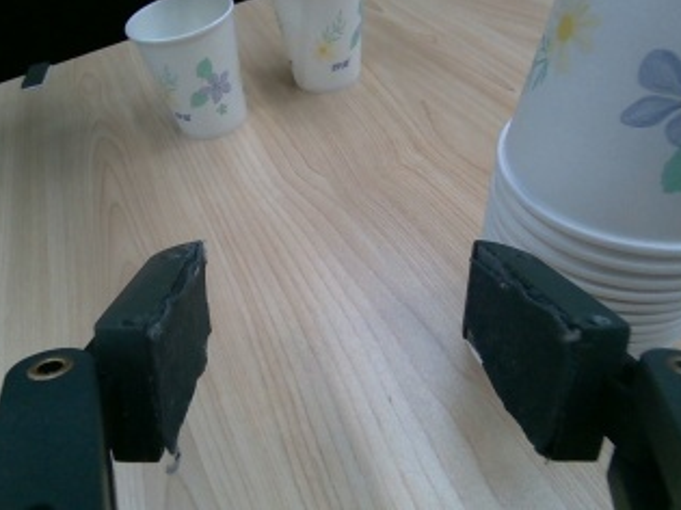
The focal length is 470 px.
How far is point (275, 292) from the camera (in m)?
0.244
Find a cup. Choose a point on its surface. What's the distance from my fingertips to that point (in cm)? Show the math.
Where the fingertips would meet: pixel (336, 277), depth ~ 11.2 cm
Cup: pixel (206, 61), depth ~ 30.1 cm
Forward = object depth - fingertip depth = 30.1 - 11.2 = 18.9 cm
Right of the fingertips ~ -6.9 cm
Down from the fingertips ~ -12.8 cm
Distance = sqrt(forward**2 + right**2 + down**2) = sqrt(18.9**2 + (-6.9)**2 + (-12.8)**2) = 23.8 cm
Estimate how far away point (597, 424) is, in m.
0.071
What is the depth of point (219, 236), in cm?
27.8
